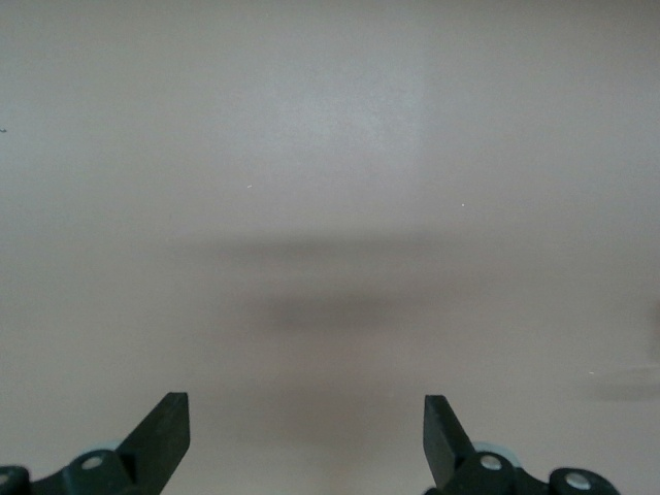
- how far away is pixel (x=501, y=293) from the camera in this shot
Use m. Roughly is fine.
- 0.54 m
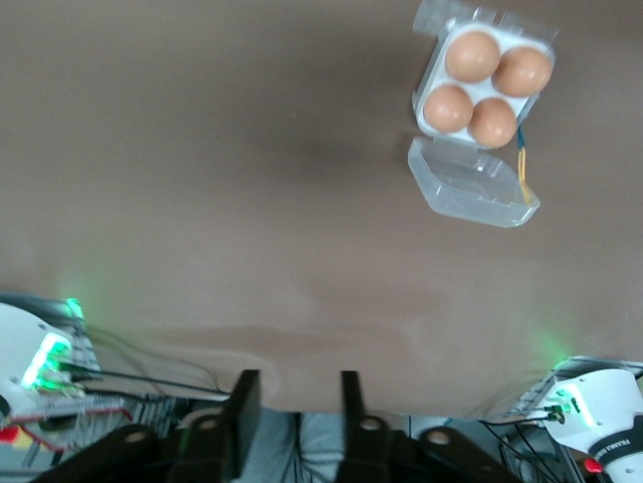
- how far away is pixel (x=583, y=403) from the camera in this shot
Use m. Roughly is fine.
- 0.73 m
